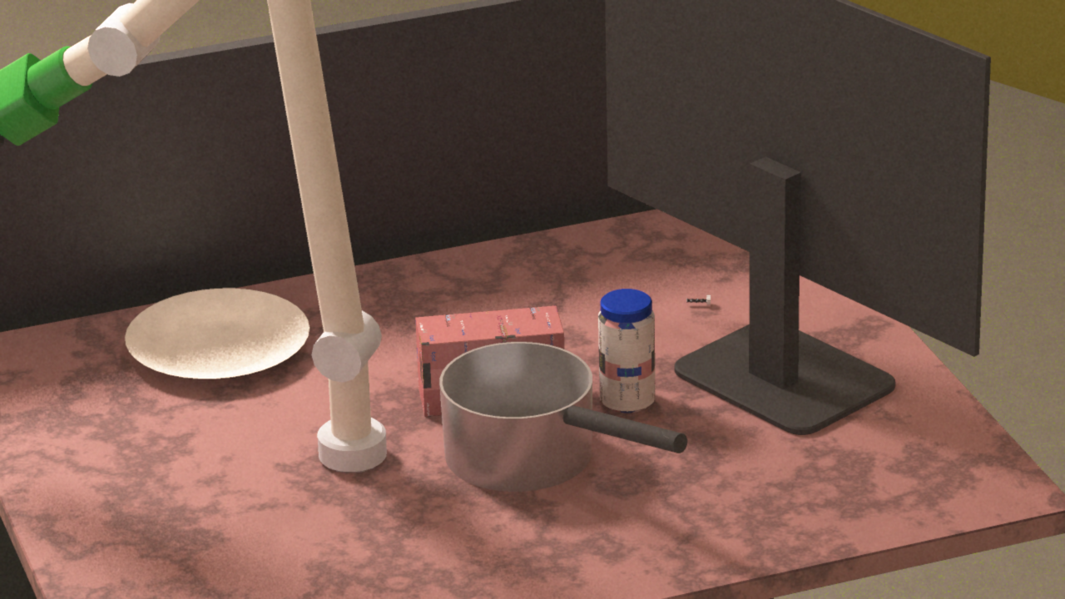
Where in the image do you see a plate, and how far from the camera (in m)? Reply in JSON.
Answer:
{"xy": [217, 333], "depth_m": 4.434}

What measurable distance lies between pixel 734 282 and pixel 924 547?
0.62 m

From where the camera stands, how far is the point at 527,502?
409.2 cm

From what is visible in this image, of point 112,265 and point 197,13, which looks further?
point 197,13

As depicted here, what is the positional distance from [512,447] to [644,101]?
0.48 meters

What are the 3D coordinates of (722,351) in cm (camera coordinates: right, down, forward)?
(22.2, 6.1, 435.5)

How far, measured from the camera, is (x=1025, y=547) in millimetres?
5531

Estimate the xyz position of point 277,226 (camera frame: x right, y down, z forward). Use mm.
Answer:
(-311, -89, 4557)

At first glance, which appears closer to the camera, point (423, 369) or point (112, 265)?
point (423, 369)

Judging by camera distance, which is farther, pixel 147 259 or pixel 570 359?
pixel 147 259

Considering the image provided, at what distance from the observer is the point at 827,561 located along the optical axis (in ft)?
13.04

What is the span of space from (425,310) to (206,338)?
0.27 meters

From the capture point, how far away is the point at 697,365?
432.8 centimetres

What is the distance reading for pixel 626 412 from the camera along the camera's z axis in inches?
167.45

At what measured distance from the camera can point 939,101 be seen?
12.976 feet

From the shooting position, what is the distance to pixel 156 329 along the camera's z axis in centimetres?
443.0

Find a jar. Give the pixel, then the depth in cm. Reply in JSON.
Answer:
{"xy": [626, 350], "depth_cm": 421.0}

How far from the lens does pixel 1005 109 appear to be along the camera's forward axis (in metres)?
6.82

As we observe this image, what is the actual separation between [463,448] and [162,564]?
360 millimetres
